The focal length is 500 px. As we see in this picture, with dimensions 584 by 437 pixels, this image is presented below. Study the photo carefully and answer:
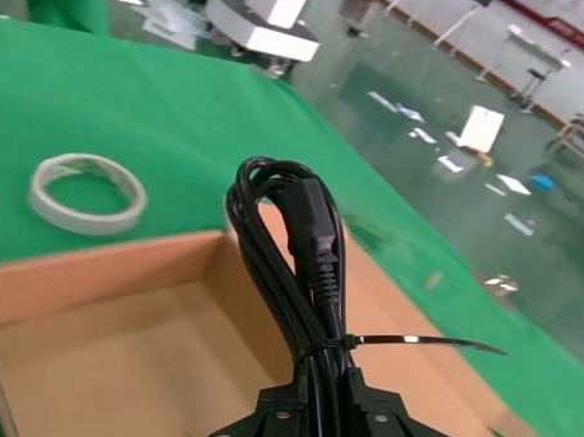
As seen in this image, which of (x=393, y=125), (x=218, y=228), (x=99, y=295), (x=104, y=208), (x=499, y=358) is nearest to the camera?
(x=99, y=295)

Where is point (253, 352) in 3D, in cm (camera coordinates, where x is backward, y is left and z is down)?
(-38.9, 2.9, 10.3)

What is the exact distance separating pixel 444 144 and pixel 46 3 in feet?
10.940

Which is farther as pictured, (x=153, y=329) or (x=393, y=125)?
(x=393, y=125)

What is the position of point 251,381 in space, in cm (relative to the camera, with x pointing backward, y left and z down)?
(-36.9, 3.0, 11.9)

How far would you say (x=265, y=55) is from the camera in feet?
10.840

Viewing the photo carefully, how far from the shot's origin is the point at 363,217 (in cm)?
64.8

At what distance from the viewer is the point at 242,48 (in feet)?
10.340

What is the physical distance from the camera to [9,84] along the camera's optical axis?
1.650 feet

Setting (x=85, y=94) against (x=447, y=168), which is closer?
(x=85, y=94)

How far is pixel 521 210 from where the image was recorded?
3.626m

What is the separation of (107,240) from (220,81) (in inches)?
17.10

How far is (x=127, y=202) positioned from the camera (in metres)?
0.457

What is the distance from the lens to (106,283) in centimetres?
34.8

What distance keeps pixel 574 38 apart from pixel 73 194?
791.9 cm

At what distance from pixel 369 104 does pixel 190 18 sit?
1465 mm

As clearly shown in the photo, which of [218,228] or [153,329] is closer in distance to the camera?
[153,329]

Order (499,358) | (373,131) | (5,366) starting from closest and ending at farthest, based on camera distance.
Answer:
(5,366) < (499,358) < (373,131)

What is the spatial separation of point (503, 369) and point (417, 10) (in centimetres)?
781.6

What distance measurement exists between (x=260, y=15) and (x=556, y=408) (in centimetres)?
299.7

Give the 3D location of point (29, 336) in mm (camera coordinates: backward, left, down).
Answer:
(-313, 163, 73)

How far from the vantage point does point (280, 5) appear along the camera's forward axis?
3.036 metres

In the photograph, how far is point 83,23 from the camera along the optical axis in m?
1.251
